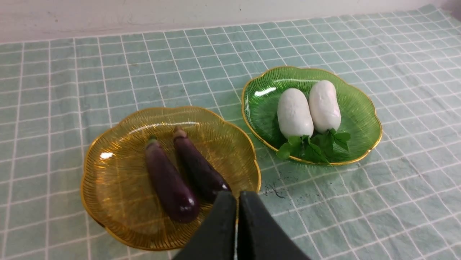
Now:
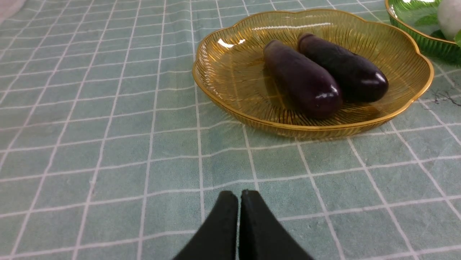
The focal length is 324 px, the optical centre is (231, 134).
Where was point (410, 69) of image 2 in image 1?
[249, 172]
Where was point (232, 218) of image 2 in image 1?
on the gripper
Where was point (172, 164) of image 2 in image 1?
out of view
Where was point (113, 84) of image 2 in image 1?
[4, 190]
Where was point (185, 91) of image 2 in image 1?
[75, 194]
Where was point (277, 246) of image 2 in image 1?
on the gripper
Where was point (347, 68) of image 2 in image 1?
[203, 181]
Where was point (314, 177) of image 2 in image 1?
out of view
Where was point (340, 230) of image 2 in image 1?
out of view
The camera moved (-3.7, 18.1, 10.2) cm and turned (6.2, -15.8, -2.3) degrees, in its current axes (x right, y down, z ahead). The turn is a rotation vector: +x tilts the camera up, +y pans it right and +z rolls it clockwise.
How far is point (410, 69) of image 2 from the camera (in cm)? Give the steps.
In image 1: (249, 172)
Lens distortion: small
Corrected for the turn = (249, 172) rotated by (-6.2, 15.8, 2.3) degrees = (341, 214)
Disparity in y = 214 - 69 = 145 px
Pixels from centre = 214 - 134 = 80 px
Depth = (focal length · move down - pixels from centre · move ahead) / disparity = (324 · 18.1 - 80 · 10.2) / 145 = (5864.4 - 816) / 145 = 5048.4 / 145 = 34.8 cm
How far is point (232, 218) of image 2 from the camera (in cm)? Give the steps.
In image 1: it moves with the camera, so can't triangulate
Depth by eye ≈ 9.4 cm
